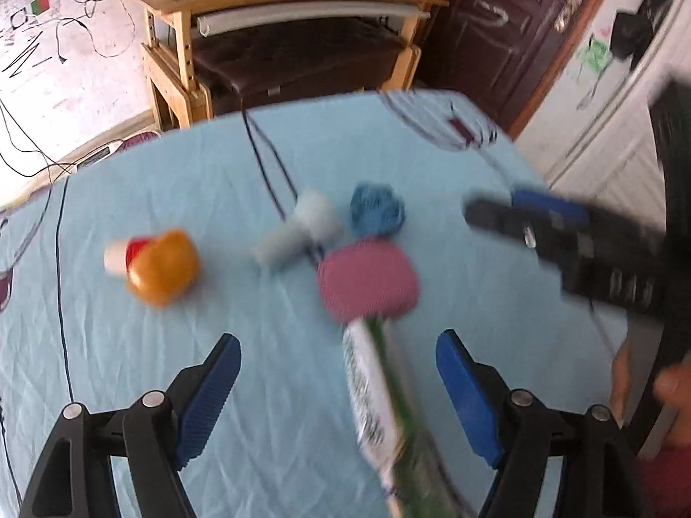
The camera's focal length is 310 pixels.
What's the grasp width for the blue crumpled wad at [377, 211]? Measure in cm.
3.2 cm
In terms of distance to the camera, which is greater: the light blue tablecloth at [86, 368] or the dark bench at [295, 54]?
the dark bench
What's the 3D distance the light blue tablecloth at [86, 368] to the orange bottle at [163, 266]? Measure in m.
0.080 m
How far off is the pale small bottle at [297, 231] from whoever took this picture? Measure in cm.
15.8 cm
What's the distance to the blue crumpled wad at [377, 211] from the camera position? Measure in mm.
169 mm
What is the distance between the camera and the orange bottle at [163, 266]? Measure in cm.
12.1 cm
